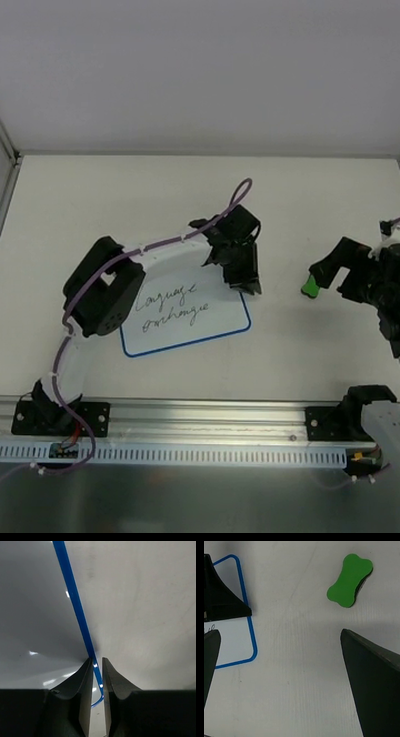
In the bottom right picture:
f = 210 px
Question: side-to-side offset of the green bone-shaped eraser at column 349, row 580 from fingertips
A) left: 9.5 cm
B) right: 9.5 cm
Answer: B

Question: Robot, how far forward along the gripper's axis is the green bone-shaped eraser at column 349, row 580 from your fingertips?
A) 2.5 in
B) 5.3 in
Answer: B

